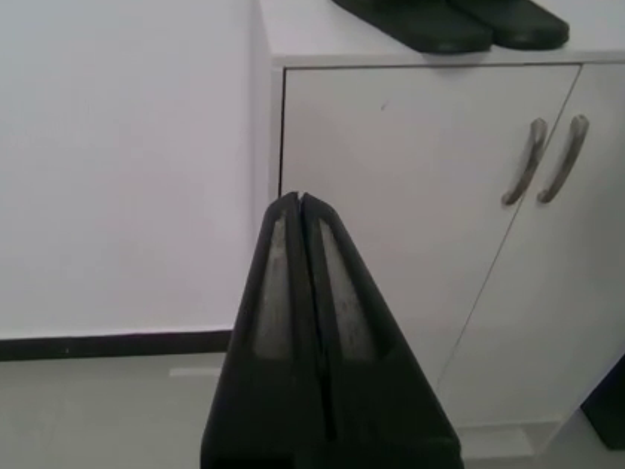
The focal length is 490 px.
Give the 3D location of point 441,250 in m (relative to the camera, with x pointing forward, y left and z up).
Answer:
(0.591, -0.148, -0.019)

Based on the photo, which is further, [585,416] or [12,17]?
[585,416]

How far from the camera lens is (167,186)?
797mm

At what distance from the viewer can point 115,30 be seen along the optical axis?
633 millimetres

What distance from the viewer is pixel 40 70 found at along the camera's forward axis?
642mm

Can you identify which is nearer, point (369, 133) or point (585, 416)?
point (369, 133)

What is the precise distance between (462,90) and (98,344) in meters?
0.900

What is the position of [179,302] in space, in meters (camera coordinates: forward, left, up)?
(0.983, 0.280, -0.142)

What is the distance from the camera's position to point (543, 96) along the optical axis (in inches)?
18.75

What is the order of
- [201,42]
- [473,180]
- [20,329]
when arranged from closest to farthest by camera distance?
[473,180]
[201,42]
[20,329]

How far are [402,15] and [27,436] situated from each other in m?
1.006

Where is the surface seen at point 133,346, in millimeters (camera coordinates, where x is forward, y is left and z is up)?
(1034, 400, -247)

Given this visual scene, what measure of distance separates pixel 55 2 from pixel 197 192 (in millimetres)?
349

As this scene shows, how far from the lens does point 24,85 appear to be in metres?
0.650

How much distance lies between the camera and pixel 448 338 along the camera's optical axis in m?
0.724

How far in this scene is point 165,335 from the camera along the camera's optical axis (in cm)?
102.7

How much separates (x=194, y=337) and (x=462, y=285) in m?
0.628

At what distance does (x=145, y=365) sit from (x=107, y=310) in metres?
0.165

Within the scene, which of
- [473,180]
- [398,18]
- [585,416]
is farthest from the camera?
[585,416]

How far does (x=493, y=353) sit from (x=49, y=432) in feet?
2.778

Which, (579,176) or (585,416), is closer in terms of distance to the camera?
(579,176)

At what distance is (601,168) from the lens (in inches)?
21.82

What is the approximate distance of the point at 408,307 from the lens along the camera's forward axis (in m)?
0.653
